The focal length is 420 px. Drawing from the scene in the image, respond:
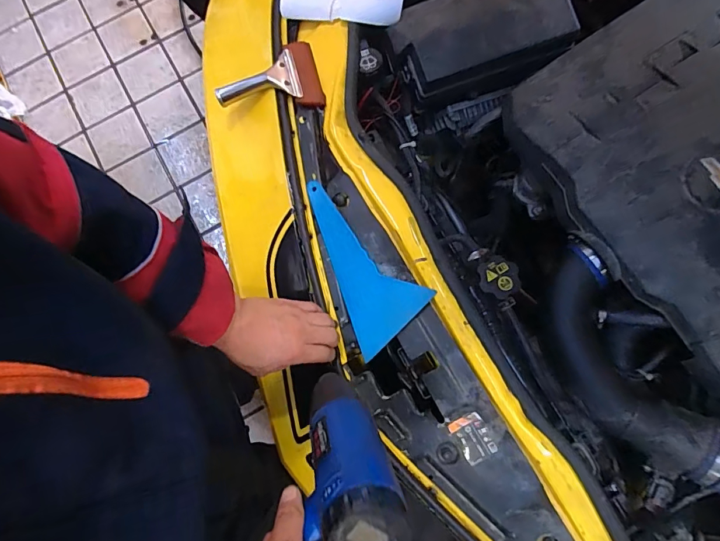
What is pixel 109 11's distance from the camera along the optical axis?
1880mm

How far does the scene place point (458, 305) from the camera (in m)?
0.584

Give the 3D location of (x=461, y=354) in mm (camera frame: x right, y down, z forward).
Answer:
(140, 115, 581)

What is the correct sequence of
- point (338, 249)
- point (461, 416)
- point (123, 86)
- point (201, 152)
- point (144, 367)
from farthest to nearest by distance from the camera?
1. point (123, 86)
2. point (201, 152)
3. point (338, 249)
4. point (461, 416)
5. point (144, 367)

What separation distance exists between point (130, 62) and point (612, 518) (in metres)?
2.205

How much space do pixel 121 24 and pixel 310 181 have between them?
1799 mm

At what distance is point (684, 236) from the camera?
0.550m

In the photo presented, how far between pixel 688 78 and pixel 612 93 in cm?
9.4

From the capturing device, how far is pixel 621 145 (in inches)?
22.84

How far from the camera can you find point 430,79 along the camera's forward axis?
0.673m

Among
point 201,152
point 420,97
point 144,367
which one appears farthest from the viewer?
point 201,152

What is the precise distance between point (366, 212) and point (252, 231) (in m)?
0.970

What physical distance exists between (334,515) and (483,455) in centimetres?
31.5

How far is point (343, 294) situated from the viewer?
2.079 feet

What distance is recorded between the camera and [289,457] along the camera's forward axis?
24.35 inches

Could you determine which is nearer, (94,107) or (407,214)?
(407,214)

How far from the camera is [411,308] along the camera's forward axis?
1.945ft

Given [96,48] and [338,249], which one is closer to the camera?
[338,249]

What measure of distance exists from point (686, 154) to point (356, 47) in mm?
512

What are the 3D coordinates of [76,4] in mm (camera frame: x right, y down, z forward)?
(-1308, -1225, 1944)

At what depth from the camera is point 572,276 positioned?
26.08 inches

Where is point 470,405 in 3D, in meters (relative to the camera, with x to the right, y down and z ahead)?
(0.150, 0.184, 0.573)
